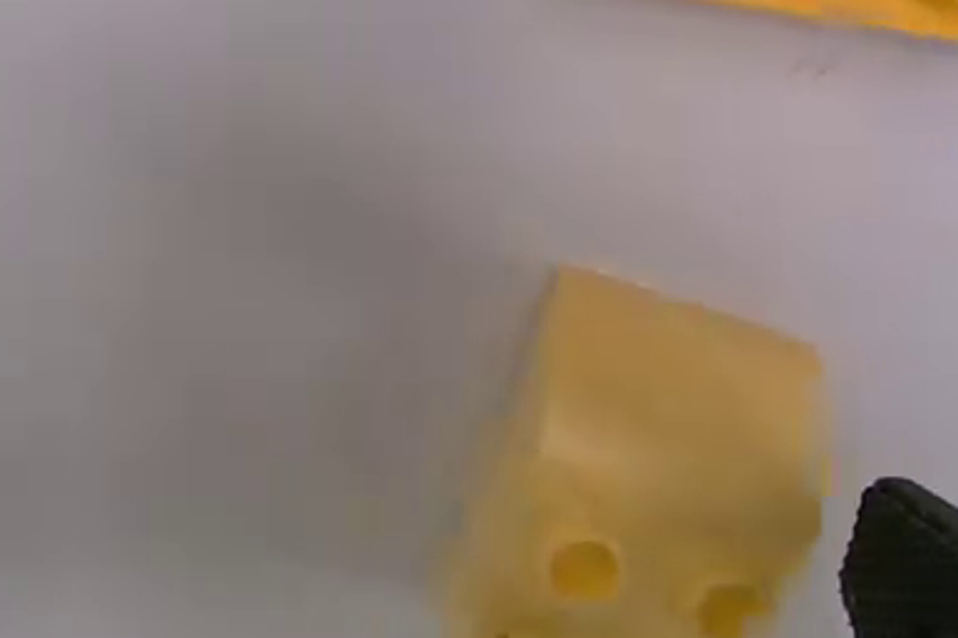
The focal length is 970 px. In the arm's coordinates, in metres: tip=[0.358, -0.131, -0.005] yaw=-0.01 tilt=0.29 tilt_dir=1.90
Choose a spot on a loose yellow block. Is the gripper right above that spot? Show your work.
Loose yellow block: pixel (651, 453)
Where the gripper would land: (430, 430)
Offset right in the picture ≈ 0.024 m
Offset up in the picture ≈ 0.007 m (as if seen from straight overhead; perspective puts the point's pixel below the landing spot)
Picture right, in the arm's axes = (cos(yaw), sin(yaw)) = (cos(-0.01), sin(-0.01)) = (1.000, -0.010)
Picture up, in the arm's axes = (-sin(yaw), cos(yaw)) = (0.010, 1.000)
Move = offset right · picture right + offset up · picture up = 0.024 · (1.000, -0.010) + 0.007 · (0.010, 1.000) = (0.024, 0.007) m
Target = tip + move = (0.358, -0.131) + (0.024, 0.007) = (0.382, -0.124) m
Length of the move = √(0.024² + 0.007²) = 0.025 m
Lined up (within 0.02 m)? 0.025 ≥ 0.02, so no
